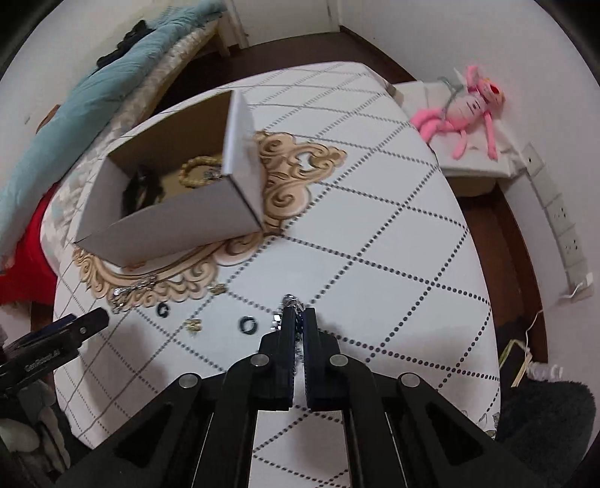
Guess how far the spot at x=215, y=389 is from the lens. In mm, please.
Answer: ~61 mm.
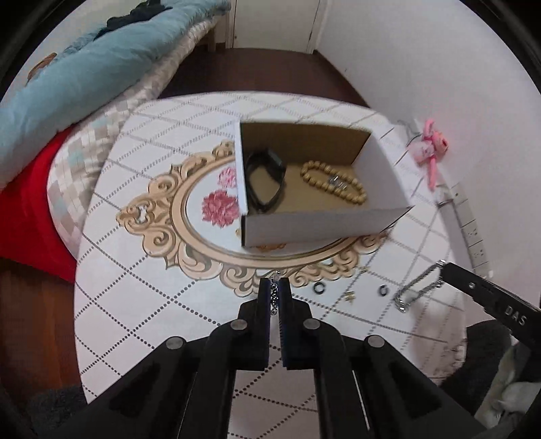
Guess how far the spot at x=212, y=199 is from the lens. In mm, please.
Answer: ~235 mm.
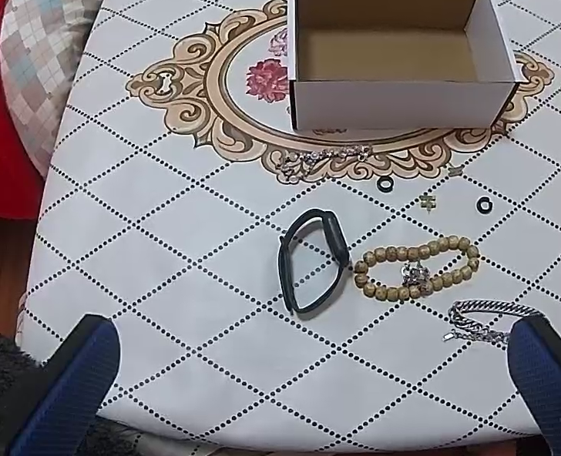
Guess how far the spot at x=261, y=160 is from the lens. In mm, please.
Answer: ~385 mm.
